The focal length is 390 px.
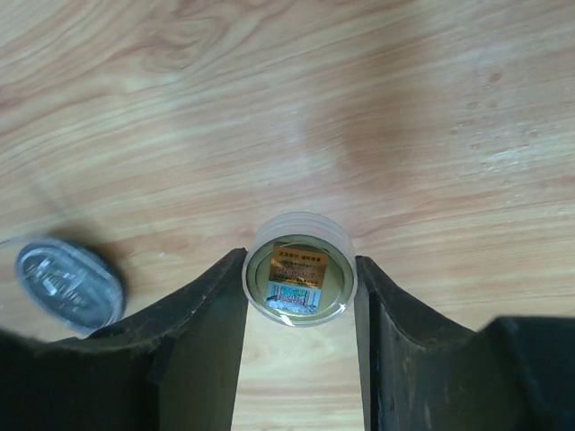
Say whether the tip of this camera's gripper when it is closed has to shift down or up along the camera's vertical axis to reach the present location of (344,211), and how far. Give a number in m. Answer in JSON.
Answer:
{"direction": "up", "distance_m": 0.019}

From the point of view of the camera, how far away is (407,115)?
16.2cm

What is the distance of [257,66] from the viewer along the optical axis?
0.170m

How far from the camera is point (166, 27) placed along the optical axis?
17.1 centimetres

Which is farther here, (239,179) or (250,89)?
(239,179)

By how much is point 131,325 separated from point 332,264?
6.5cm

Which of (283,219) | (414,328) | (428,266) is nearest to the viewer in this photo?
(414,328)

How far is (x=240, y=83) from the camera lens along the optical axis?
0.175 meters

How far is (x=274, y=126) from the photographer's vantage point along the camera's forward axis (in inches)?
7.15

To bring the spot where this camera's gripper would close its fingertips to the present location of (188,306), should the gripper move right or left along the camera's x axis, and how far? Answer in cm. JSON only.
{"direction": "left", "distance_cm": 2.9}

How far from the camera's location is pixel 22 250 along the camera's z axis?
0.278m

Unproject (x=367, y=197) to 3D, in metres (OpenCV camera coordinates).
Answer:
(0.039, -0.009, 0.187)

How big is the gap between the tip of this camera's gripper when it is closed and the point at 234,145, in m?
0.074

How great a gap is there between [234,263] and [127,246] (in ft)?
0.478

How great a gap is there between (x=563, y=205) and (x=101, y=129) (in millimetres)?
230

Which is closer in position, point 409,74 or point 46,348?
point 46,348

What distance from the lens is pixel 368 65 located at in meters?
0.156

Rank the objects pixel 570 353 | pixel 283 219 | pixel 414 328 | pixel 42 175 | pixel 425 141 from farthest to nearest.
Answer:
pixel 42 175
pixel 425 141
pixel 283 219
pixel 414 328
pixel 570 353

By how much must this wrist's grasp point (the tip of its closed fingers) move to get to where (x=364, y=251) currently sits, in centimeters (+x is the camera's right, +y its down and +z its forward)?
(3.6, 0.2, 5.5)

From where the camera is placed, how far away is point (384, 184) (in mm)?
182

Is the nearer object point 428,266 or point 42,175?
point 428,266

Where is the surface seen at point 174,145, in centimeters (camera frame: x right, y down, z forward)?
(-5.7, -3.6, 20.2)

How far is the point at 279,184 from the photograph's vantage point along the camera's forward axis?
197mm

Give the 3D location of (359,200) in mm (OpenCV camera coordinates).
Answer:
(36, -7, 189)

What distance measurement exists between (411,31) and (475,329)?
0.530ft

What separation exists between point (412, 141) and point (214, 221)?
116 millimetres

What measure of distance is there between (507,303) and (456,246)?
0.046 metres
